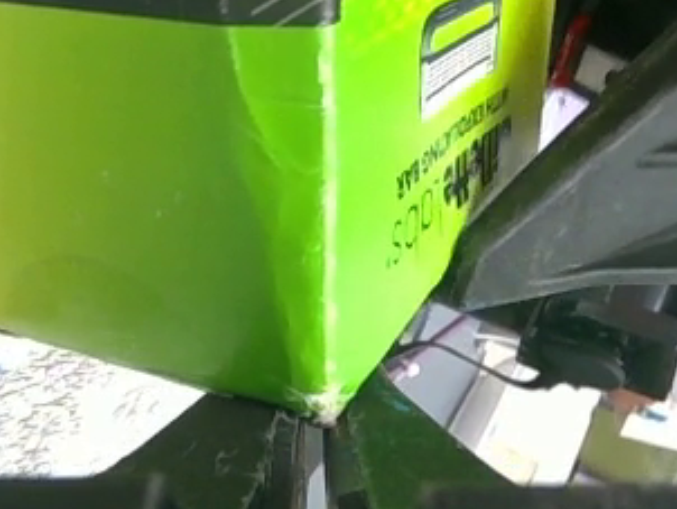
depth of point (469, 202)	13.8 cm
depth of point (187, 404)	28.2 cm
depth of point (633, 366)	44.6 cm
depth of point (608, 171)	13.5 cm
